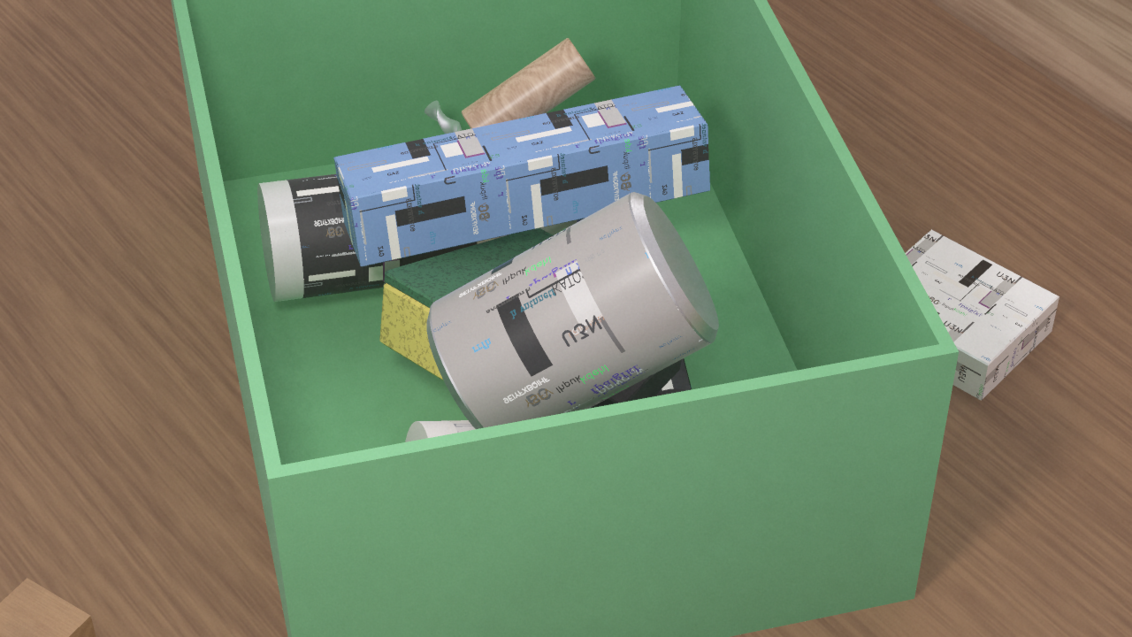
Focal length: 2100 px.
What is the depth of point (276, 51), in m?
1.193
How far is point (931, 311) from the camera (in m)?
0.924
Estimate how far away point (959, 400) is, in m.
1.120
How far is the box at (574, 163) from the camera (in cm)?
106.4
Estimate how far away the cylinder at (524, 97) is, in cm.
111.2
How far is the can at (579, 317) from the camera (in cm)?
92.5
